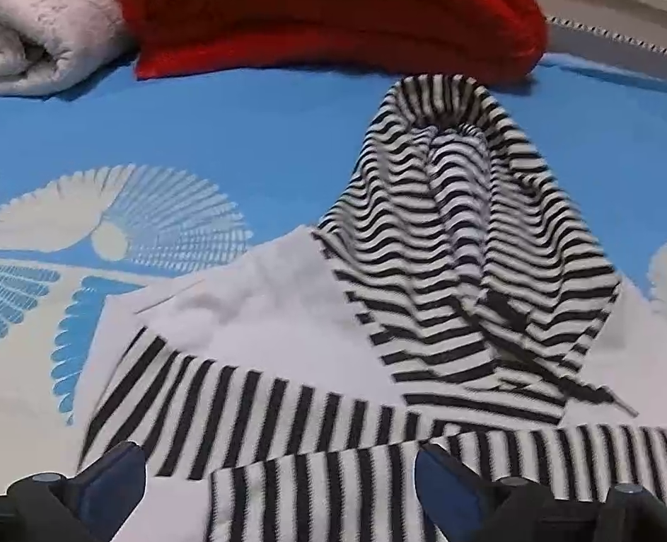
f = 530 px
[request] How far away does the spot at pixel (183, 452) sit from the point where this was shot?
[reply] 263 mm.
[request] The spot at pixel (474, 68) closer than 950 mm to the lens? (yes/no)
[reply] Yes.
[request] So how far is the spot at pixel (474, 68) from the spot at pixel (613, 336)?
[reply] 459 mm.
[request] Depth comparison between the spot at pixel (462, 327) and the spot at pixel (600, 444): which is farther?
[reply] The spot at pixel (462, 327).
